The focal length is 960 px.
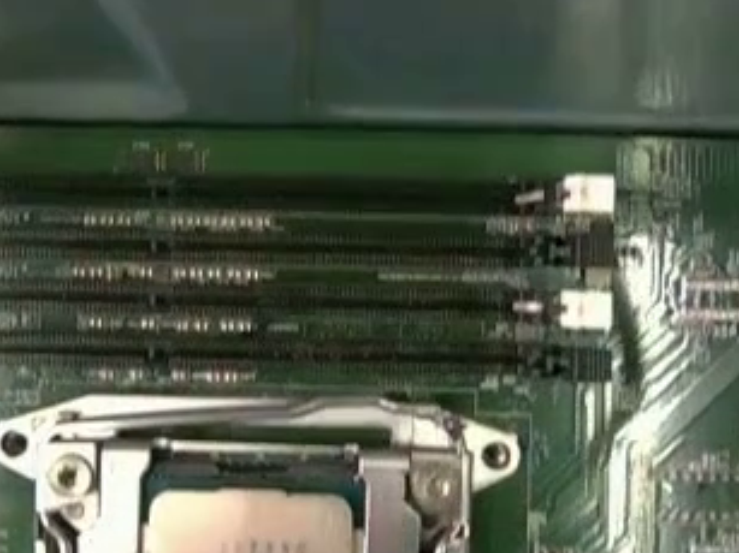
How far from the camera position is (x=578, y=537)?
7.51 inches

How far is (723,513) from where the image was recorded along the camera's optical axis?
0.193 meters

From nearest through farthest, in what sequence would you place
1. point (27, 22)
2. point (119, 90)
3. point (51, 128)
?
point (27, 22), point (119, 90), point (51, 128)

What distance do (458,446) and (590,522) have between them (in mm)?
32

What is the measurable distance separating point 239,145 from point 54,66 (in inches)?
1.80

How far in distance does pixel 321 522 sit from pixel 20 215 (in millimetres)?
83

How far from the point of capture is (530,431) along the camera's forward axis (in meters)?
0.190

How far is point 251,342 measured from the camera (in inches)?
7.26

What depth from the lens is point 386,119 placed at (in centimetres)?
18.5

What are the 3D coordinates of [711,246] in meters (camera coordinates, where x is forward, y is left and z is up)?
(0.194, -0.067, 0.006)

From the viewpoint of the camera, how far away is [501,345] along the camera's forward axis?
187 millimetres

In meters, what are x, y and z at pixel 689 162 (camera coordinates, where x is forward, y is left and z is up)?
(0.195, -0.063, 0.022)

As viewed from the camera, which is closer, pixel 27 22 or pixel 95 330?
pixel 27 22

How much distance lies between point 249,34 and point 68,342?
0.081 meters

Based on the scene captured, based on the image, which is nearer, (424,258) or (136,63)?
(136,63)

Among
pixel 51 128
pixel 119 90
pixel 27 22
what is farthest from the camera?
pixel 51 128

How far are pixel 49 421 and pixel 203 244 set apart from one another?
0.152 ft

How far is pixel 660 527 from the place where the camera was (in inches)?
7.56

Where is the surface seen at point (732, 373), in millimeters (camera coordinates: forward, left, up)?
(194, -71, -19)

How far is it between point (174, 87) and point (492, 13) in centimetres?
6.3

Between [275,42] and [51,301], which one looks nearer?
[275,42]

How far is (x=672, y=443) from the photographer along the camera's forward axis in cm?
19.3

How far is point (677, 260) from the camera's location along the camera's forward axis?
7.62 inches
